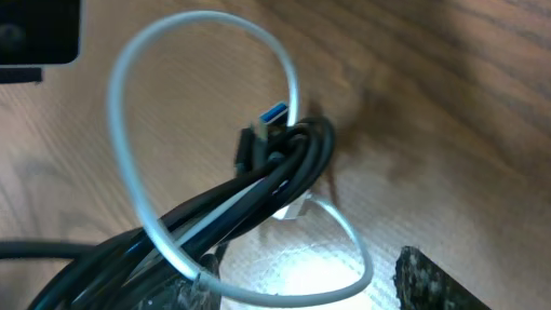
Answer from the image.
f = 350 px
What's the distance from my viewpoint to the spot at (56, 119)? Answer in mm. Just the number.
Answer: 348
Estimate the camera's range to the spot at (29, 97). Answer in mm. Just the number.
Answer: 380
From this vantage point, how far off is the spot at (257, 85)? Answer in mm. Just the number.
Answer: 231
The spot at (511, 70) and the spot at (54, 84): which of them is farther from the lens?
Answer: spot at (54, 84)
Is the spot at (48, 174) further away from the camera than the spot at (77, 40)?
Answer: Yep
